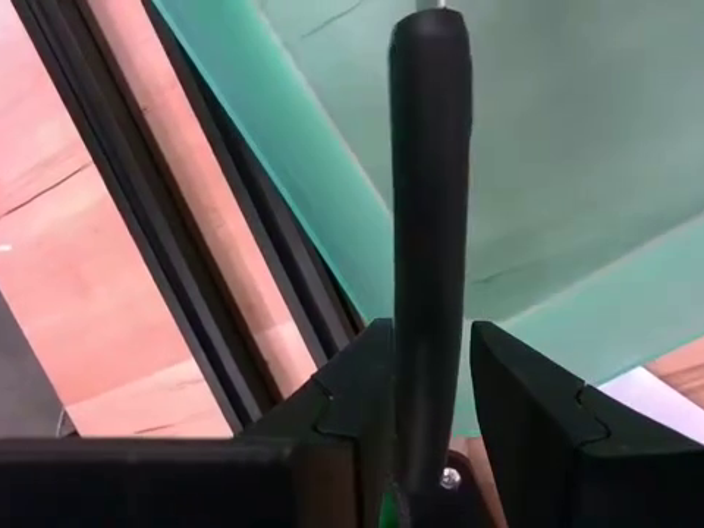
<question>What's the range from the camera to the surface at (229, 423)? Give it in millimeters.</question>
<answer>228</answer>
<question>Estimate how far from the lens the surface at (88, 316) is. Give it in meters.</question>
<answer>0.262</answer>
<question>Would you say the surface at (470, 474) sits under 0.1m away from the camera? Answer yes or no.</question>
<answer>no</answer>
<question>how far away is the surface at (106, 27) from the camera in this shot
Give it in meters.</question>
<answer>0.219</answer>
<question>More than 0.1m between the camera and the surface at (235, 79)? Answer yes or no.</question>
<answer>yes</answer>
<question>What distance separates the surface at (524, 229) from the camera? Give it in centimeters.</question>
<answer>18.5</answer>
